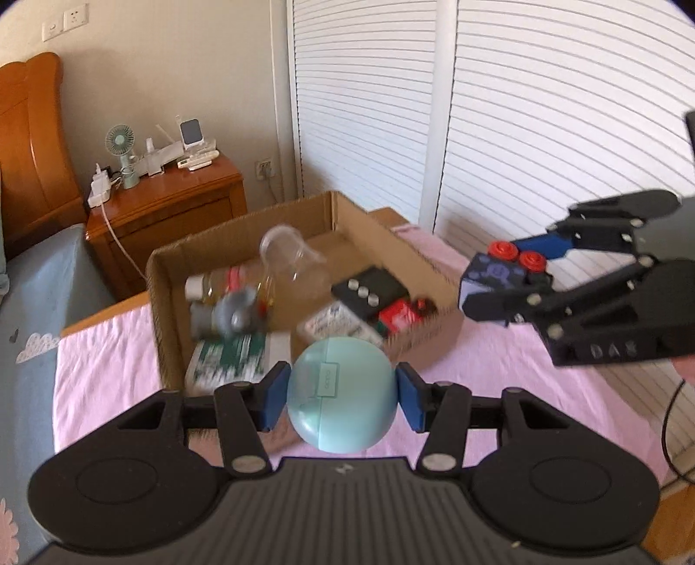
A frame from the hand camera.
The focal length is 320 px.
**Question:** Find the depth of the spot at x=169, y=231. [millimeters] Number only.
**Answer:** 795

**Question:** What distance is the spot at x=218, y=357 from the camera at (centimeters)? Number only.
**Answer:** 23.5

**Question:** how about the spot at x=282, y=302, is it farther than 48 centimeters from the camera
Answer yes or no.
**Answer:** No.

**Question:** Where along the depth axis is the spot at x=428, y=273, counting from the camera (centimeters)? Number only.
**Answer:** 29.9

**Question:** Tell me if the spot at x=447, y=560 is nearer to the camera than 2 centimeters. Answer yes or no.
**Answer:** No.

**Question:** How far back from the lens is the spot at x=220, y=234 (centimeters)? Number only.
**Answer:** 36.5

